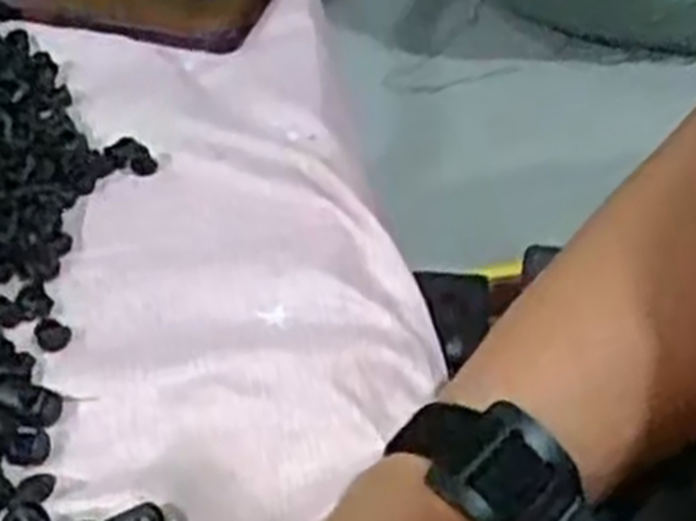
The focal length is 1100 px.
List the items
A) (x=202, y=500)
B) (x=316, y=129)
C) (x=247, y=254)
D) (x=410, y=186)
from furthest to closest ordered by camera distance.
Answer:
(x=410, y=186)
(x=316, y=129)
(x=247, y=254)
(x=202, y=500)

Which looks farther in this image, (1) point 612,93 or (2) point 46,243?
(1) point 612,93

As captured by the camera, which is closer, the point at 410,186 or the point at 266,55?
the point at 266,55

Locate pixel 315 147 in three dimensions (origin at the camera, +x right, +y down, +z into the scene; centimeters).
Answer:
(-1.5, -5.1, 50.0)

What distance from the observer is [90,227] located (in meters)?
0.486

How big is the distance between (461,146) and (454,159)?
2.1 centimetres

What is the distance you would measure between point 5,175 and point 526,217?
894 mm

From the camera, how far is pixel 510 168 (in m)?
1.302

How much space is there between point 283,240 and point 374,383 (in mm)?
80

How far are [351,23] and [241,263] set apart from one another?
976 millimetres

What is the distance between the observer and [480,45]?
1373 mm

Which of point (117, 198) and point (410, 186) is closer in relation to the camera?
point (117, 198)

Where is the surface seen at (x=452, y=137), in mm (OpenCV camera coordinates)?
(124, -146, 1302)

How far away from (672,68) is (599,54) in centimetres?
9.2

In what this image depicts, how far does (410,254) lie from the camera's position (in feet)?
4.174

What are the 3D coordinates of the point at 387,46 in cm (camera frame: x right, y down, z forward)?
(5.0, -26.5, 136.7)

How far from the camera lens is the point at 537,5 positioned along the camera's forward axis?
134.4 cm

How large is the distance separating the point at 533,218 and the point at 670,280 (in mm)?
979

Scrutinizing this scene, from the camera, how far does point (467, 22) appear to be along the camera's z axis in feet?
4.544

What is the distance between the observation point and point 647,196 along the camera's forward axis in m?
0.359

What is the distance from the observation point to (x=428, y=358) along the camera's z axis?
0.431m

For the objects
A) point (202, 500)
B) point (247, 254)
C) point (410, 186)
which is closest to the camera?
point (202, 500)

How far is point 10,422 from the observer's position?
1.352 ft
